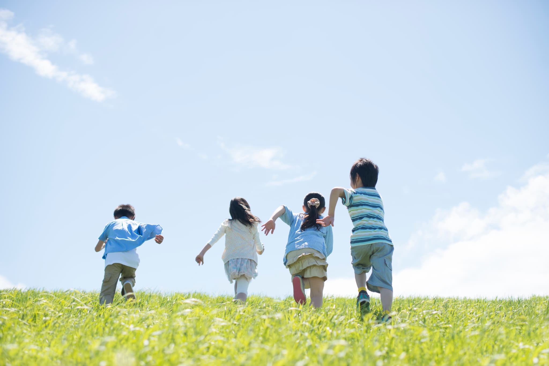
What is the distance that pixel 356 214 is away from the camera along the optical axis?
6.14m

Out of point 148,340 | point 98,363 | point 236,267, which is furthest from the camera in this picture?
point 236,267

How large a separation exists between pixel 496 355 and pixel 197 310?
2.99 metres

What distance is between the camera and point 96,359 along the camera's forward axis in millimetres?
3035

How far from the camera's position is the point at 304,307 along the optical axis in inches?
236

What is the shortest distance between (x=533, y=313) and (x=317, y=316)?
3789mm

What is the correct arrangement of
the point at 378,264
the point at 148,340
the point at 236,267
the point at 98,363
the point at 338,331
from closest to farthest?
the point at 98,363, the point at 148,340, the point at 338,331, the point at 378,264, the point at 236,267

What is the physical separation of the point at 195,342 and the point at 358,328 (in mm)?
2122

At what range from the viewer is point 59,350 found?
3.36 m

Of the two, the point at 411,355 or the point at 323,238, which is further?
the point at 323,238

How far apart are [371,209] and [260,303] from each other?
2.81 metres

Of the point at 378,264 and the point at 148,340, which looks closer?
the point at 148,340

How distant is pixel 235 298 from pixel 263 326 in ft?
9.57

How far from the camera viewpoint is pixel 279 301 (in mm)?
6418

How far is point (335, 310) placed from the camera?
546 centimetres

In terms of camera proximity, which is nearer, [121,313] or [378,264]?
[121,313]

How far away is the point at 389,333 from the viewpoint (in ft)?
14.1

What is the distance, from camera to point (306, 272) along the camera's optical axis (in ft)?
22.1

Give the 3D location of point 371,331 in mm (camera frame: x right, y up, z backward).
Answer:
(1026, -1570, -4320)

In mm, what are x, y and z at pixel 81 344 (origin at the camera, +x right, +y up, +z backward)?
(-1652, -1383, -3504)

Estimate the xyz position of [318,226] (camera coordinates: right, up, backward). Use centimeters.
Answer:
(76, -75, -704)

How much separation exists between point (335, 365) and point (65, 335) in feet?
8.55

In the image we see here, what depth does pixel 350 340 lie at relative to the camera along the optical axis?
4.04m
